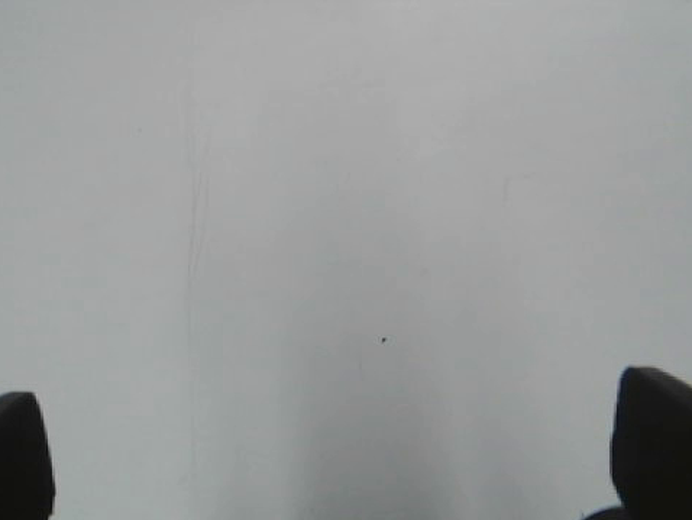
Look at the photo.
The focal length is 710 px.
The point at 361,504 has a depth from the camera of 32.3cm.
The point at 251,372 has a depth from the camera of 34.6cm.
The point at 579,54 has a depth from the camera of 43.0cm.
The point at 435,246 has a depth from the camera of 37.7cm.
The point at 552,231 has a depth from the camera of 38.2cm.
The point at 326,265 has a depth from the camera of 37.0cm.
